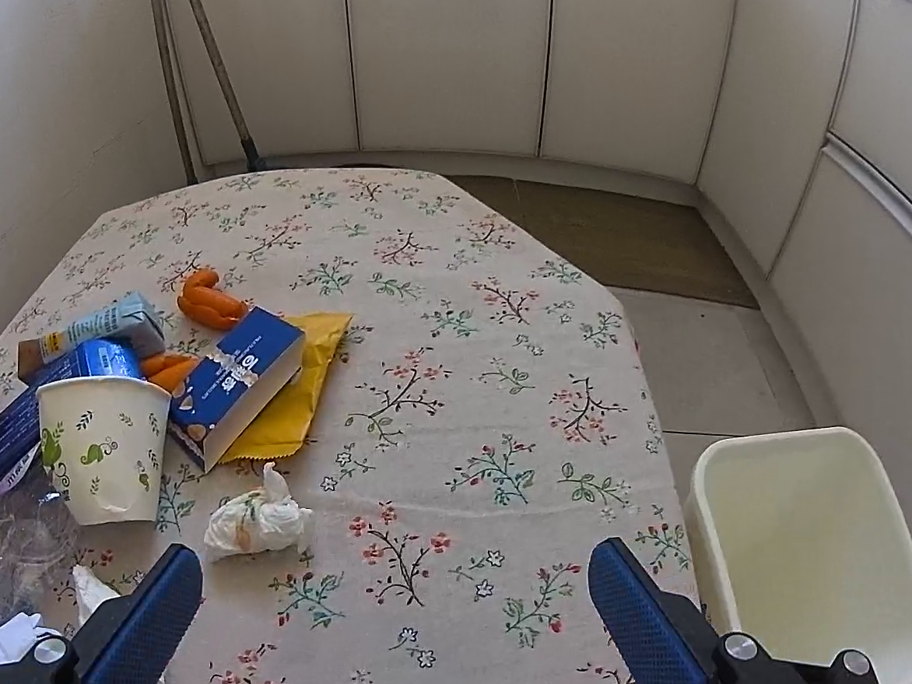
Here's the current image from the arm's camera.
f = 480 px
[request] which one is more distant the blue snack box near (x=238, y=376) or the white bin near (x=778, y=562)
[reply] The white bin, I'd say.
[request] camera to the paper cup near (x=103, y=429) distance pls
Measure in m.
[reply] 0.229 meters.
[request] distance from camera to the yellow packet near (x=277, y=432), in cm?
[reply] Its depth is about 27.9 centimeters.
